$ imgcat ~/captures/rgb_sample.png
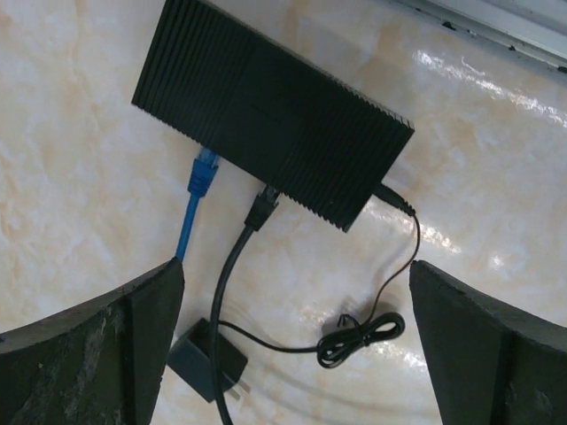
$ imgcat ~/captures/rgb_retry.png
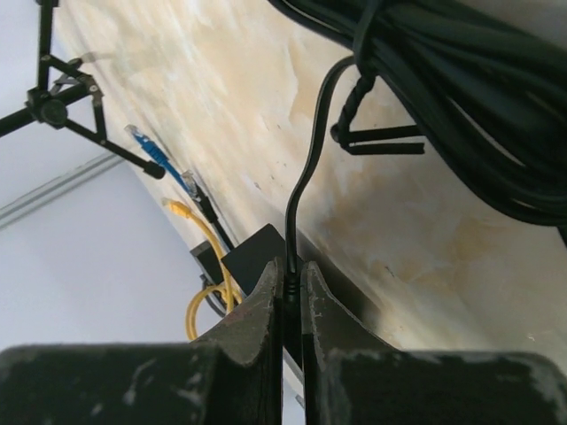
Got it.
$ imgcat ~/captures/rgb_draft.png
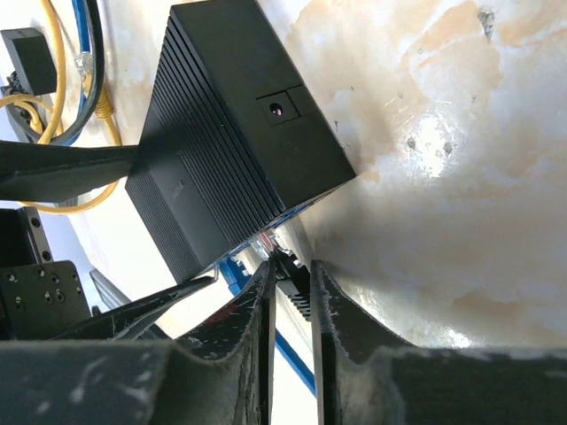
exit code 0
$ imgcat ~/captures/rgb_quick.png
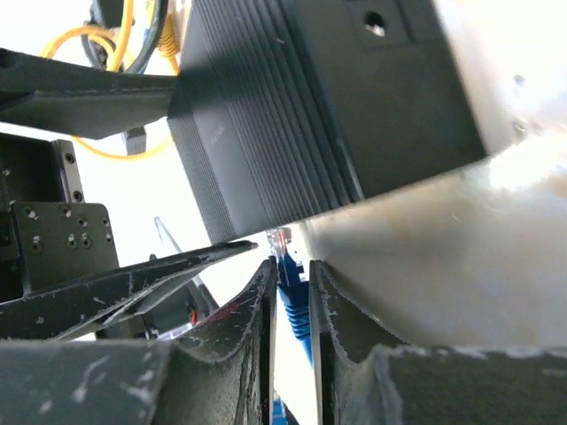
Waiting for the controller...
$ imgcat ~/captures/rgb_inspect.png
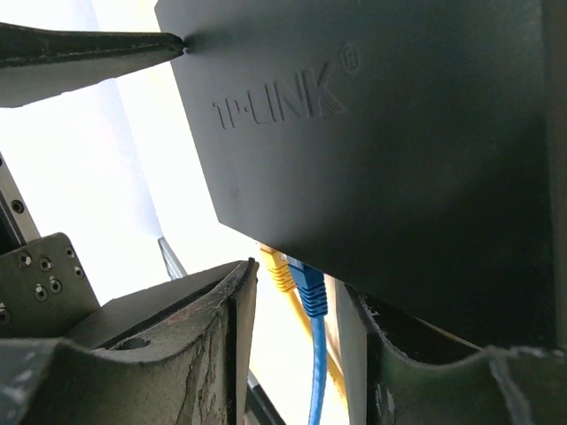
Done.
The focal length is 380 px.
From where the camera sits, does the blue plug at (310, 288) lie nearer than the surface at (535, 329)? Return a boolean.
False
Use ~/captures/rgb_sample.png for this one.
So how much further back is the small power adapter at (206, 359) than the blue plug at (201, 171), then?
Roughly 3.6 cm
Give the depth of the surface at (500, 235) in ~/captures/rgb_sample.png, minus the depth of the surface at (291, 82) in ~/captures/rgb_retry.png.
11.0 cm
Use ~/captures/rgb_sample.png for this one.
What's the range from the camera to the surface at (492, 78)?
Roughly 19.1 cm
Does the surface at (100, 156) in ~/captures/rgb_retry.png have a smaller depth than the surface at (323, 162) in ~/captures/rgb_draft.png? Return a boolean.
False
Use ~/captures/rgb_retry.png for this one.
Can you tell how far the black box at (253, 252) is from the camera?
Roughly 17.7 cm
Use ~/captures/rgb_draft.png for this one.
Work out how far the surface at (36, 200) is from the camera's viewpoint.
Roughly 21.2 cm
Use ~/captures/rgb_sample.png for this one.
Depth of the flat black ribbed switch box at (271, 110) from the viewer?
Roughly 19.9 cm
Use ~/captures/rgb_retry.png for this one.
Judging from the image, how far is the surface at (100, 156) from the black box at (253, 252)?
Roughly 88.8 cm
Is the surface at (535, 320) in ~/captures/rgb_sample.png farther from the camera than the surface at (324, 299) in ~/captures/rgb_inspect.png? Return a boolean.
False
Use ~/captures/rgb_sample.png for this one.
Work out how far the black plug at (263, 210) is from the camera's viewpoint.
Roughly 22.9 cm
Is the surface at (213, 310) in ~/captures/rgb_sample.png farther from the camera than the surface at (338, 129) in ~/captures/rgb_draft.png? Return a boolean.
True
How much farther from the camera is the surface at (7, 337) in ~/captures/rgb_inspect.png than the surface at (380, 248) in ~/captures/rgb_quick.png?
2.8 cm
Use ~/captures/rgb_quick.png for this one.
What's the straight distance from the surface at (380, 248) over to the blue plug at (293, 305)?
Roughly 4.7 cm
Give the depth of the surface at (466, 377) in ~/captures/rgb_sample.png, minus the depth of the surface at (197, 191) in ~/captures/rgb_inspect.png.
-22.5 cm
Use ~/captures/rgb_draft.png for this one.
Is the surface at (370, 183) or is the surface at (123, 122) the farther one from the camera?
The surface at (123, 122)
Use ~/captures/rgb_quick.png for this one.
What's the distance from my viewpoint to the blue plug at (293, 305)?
Roughly 14.1 cm
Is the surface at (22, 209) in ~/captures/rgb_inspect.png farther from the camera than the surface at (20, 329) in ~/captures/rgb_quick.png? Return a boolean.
True
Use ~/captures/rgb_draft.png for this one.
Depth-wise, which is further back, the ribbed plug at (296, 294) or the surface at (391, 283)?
The ribbed plug at (296, 294)
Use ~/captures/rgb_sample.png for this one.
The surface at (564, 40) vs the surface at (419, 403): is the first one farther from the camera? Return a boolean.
False
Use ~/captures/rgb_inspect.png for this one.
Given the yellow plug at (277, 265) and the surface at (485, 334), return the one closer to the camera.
The surface at (485, 334)
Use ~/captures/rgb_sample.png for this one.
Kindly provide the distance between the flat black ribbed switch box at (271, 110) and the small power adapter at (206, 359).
Roughly 17.6 cm
